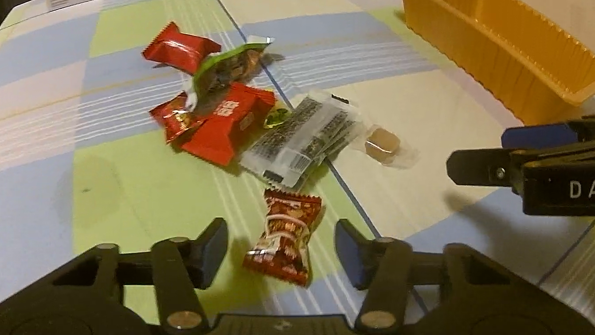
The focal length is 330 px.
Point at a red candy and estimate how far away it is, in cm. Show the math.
Location: (180, 51)
Edges: (173, 67), (189, 34)
Size in the image = √((189 - 173)² + (67 - 34)²) = 37 px
True size ≈ 3.4 cm
Distance from the camera = focal length · true size / size in the image = 330 · 3.4 / 37 = 30.3 cm
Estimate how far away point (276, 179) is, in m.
0.196
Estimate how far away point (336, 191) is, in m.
0.209
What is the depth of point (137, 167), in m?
0.214
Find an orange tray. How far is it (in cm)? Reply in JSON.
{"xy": [535, 67], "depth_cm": 21.3}
